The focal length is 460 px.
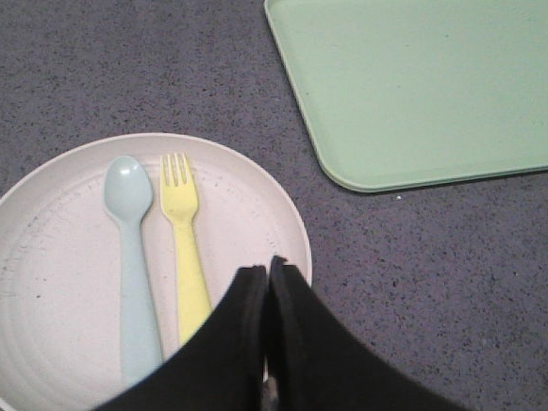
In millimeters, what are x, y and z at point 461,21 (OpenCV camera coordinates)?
(199, -195, 494)

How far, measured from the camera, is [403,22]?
18.98 inches

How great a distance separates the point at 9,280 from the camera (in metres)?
0.279

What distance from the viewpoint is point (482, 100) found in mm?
426

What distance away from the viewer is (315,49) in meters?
0.443

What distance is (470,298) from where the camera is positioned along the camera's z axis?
1.029ft

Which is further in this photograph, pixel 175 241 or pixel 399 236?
pixel 399 236

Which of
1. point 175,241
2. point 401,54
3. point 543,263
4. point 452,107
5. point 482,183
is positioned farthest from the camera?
point 401,54

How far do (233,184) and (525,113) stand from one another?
277mm

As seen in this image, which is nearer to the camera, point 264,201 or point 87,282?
point 87,282

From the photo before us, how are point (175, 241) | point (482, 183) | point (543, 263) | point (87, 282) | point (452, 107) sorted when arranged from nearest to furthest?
point (87, 282), point (175, 241), point (543, 263), point (482, 183), point (452, 107)

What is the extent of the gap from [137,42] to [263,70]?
0.119m

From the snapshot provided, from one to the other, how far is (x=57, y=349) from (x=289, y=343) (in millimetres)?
233

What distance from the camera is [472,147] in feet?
1.276

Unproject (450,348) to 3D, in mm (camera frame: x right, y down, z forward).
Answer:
(108, 87, 292)

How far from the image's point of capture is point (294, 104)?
40.1 cm

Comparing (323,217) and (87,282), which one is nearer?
(87,282)

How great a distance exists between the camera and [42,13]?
1.419ft

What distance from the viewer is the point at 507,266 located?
0.330 m

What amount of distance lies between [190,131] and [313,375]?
327mm

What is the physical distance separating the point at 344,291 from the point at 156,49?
277 millimetres

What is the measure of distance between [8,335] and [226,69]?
0.890 ft

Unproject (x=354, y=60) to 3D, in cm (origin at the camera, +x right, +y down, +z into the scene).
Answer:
(7.6, -13.7, 43.8)
